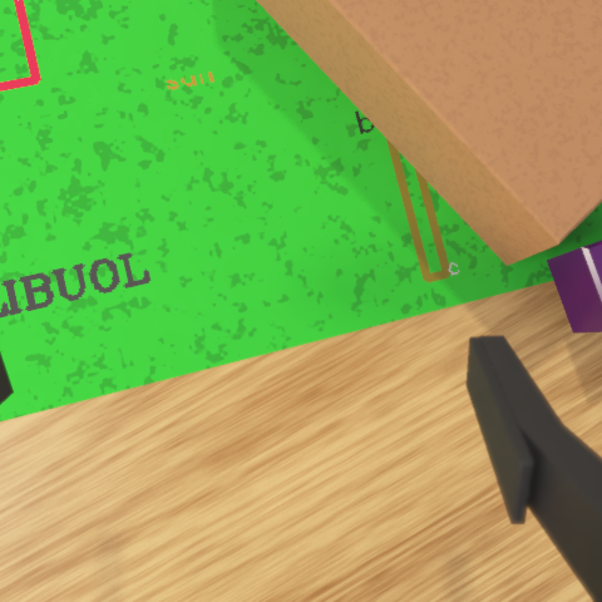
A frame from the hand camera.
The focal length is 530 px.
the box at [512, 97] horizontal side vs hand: right
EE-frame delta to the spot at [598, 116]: right by 9.3 cm, then up by 4.5 cm, then forward by 5.9 cm
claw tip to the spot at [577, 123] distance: 11.3 cm
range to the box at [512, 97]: 14.7 cm
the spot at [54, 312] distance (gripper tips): 9.4 cm
